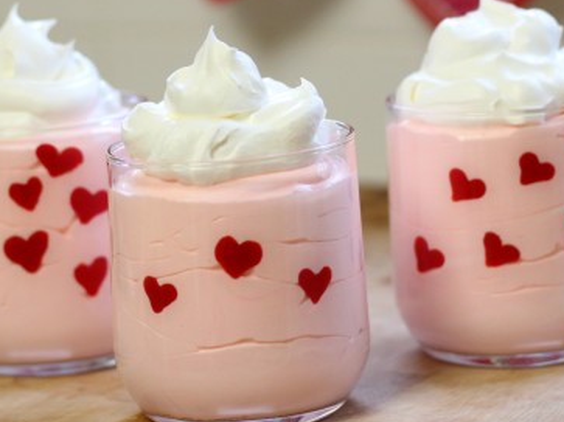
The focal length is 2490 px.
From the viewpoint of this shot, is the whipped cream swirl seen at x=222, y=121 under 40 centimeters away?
no
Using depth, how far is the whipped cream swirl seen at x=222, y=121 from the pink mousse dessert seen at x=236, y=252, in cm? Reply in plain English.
The segment joining the whipped cream swirl seen at x=222, y=121 and the pink mousse dessert seen at x=236, y=252 has a length of 4.1 centimeters.
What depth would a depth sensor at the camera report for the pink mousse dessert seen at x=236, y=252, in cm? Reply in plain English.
The distance from the camera to the pink mousse dessert seen at x=236, y=252 is 75.7 centimeters.
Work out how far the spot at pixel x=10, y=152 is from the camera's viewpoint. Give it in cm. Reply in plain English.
The scene depth at the spot at pixel x=10, y=152 is 84.4 centimeters.
